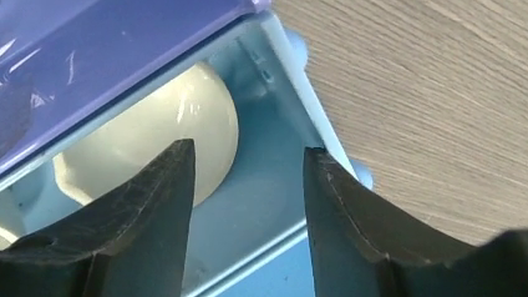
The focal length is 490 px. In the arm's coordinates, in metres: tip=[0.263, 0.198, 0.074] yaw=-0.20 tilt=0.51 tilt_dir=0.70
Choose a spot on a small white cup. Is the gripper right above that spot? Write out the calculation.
Small white cup: at (192, 106)
Where the gripper would land: (225, 119)
Error right in the image ≈ -0.011 m
Error up in the image ≈ 0.008 m
Image right, in the arm's axes = (cos(yaw), sin(yaw)) = (cos(-0.20), sin(-0.20)) = (0.980, -0.199)
Image up, in the arm's axes = (-sin(yaw), cos(yaw)) = (0.199, 0.980)
Move = error right · image right + error up · image up = -0.011 · (0.980, -0.199) + 0.008 · (0.199, 0.980) = (-0.009, 0.010) m
Target = tip + move = (0.263, 0.198) + (-0.009, 0.010) = (0.254, 0.208) m
Length of the move = √((-0.009)² + 0.010²) = 0.013 m
Lined up (within 0.02 m)? 0.013 < 0.02, so yes
